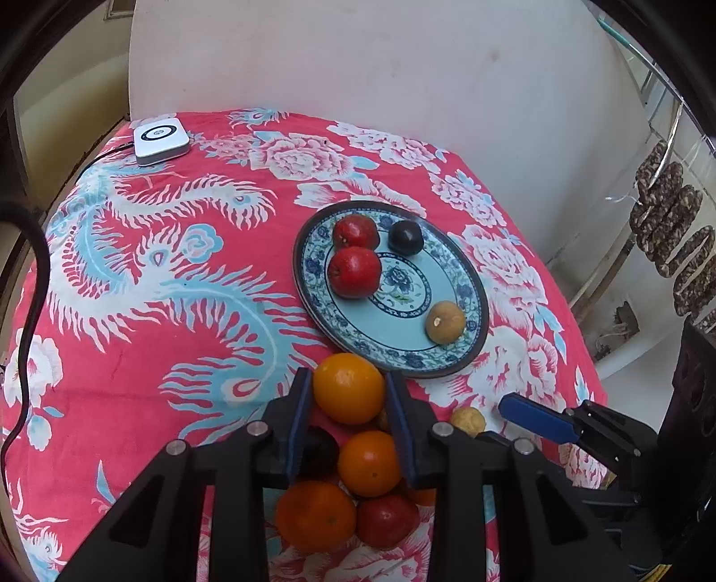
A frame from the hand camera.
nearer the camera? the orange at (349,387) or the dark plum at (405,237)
The orange.

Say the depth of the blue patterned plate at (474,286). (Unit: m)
Approximately 0.203 meters.

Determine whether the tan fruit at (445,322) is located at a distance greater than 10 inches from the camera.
No

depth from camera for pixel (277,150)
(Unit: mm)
251 millimeters.

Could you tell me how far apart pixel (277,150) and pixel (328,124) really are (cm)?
About 12.7 centimeters, straight-line.

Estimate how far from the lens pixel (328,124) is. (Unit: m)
Roughly 0.325 meters from the viewpoint.

